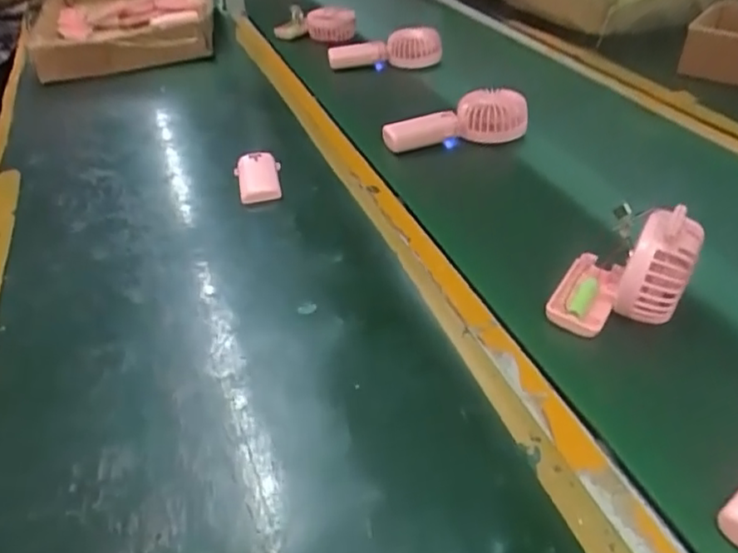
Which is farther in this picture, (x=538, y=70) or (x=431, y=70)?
(x=431, y=70)

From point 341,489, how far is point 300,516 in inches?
1.18

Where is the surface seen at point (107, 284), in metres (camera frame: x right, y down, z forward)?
(-0.238, 0.007, 0.570)

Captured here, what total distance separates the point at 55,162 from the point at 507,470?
68.8cm

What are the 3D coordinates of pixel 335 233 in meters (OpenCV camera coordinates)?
(-0.033, -0.042, 0.612)

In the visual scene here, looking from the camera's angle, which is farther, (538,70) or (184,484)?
(538,70)

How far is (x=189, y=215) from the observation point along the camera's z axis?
66.0 centimetres

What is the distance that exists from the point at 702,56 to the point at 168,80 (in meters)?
0.831

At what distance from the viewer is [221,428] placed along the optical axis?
17.00 inches

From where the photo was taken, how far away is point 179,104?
94.2 cm

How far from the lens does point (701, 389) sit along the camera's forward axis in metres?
0.521

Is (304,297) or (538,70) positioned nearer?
(304,297)

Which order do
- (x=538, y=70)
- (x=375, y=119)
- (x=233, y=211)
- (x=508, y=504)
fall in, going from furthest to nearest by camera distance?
(x=375, y=119) > (x=538, y=70) > (x=233, y=211) > (x=508, y=504)

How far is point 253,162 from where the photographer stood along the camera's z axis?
71.8 cm

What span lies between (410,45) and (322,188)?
0.439 meters

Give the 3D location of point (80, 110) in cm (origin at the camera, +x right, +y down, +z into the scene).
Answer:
(-43.5, -25.1, 94.4)

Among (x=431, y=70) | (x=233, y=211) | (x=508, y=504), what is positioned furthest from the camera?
(x=431, y=70)

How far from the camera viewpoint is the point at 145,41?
1048 mm

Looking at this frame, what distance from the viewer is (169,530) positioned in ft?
1.227

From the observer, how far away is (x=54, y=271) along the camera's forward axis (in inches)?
23.33

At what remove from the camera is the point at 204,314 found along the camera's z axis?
1.731 ft

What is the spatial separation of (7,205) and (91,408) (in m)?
0.365

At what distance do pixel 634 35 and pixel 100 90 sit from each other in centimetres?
92.0
